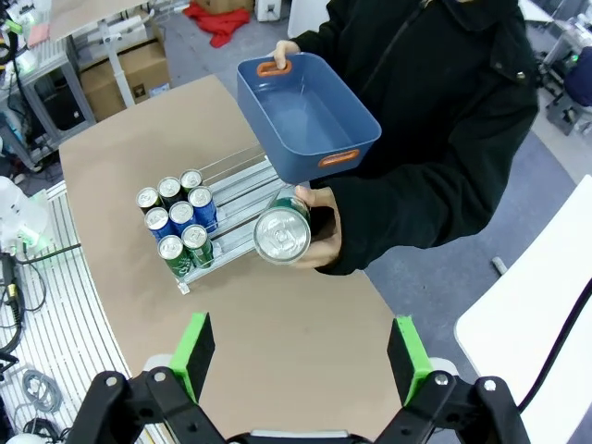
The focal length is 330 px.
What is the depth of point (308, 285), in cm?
76.8
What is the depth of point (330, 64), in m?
0.745
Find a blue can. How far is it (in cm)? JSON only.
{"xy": [200, 196], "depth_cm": 68.5}
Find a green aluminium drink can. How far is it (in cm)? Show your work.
Pixel: (198, 245)
Endpoints: (188, 251), (210, 241)
Apparent size = sqrt((210 - 188)^2 + (251 - 241)^2) = 24 px
Real size ≈ 4.9 cm
Depth = focal length * real size / apparent size = 330 * 4.9 / 24 = 67.4 cm
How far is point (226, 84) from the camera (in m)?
2.222
